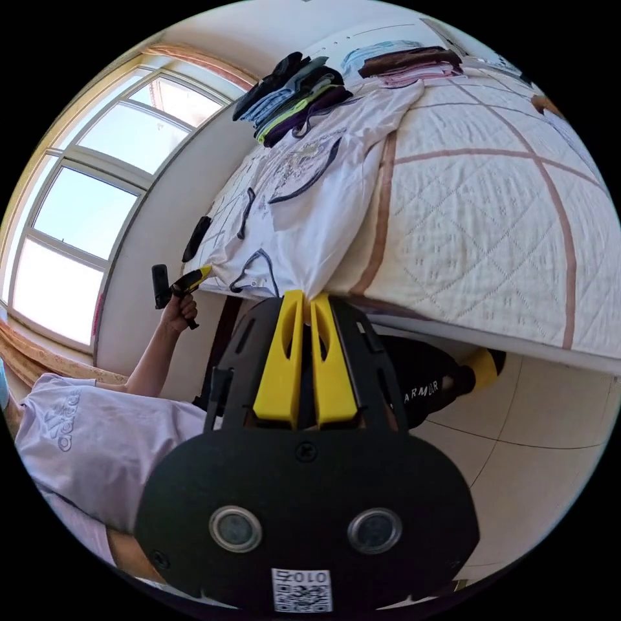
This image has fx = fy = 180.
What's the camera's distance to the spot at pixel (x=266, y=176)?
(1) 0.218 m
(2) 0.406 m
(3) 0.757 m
(2)
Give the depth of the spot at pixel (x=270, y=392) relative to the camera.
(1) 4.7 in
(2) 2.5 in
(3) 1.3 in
(2)
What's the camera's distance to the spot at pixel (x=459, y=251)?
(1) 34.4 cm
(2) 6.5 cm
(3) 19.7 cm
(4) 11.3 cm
(4)
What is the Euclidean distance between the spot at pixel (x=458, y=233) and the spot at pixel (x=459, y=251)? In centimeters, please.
1.5 cm
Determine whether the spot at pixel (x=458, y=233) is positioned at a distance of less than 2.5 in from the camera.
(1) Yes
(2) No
(2)
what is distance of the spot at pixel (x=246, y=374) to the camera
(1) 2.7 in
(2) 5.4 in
(1)
